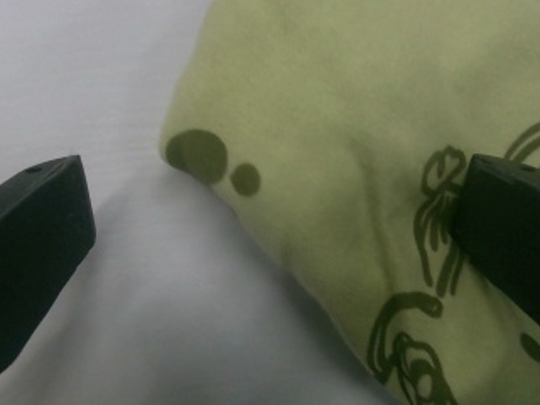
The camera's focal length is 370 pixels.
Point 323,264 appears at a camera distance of 7 cm.
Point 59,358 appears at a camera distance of 9 cm.
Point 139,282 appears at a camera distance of 10 cm.
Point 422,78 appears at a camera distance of 8 cm.
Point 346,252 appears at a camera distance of 7 cm.
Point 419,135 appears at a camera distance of 7 cm.
